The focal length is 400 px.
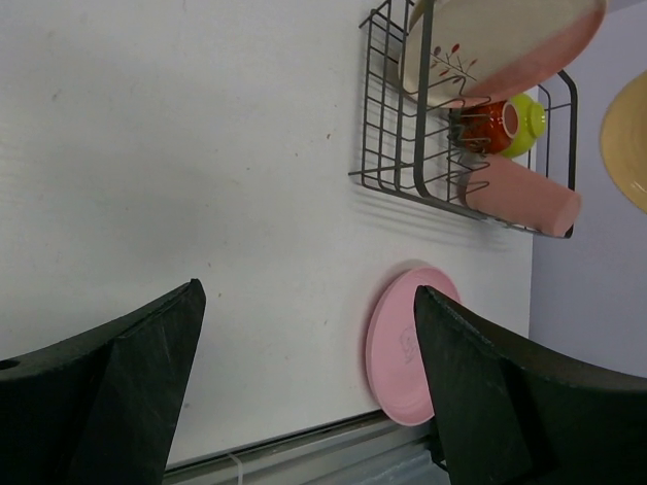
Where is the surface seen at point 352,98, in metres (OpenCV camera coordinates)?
(0.034, -0.165, 0.461)

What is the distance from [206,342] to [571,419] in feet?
1.07

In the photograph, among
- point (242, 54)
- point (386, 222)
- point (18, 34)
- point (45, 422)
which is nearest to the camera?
point (45, 422)

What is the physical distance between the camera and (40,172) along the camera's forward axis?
0.875 feet

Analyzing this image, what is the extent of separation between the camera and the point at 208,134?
0.35 meters

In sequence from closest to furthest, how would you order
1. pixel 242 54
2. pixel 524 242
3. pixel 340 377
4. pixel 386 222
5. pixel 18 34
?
pixel 18 34, pixel 242 54, pixel 340 377, pixel 386 222, pixel 524 242

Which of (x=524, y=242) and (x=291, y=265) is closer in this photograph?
(x=291, y=265)

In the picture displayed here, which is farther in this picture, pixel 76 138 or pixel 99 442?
pixel 76 138

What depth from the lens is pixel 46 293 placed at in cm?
26.9

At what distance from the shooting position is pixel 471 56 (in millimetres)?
459

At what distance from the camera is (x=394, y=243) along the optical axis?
510mm

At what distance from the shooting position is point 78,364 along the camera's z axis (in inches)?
3.01

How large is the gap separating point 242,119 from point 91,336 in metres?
0.30

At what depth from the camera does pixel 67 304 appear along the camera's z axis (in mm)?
277

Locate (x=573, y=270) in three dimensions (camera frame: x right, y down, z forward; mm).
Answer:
(494, 55, 790)

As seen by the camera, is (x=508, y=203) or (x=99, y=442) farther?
(x=508, y=203)

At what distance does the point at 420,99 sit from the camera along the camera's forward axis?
36.6 centimetres

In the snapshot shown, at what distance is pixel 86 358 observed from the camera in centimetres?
7.9

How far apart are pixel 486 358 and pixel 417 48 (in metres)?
0.42

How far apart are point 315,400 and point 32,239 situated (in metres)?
0.30

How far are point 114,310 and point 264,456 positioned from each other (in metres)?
0.20

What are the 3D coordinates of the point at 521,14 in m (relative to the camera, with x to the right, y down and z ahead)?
(0.207, -0.238, 0.417)

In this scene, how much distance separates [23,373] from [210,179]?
0.960 feet
